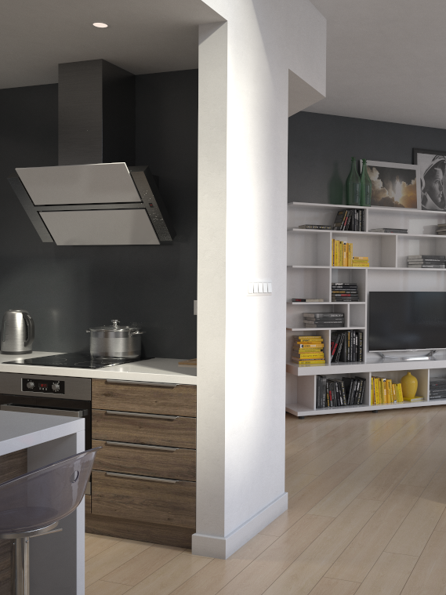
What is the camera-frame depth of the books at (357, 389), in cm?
700.3
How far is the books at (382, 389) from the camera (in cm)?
707.3
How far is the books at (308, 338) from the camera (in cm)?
689.8
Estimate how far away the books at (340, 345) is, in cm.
701.0
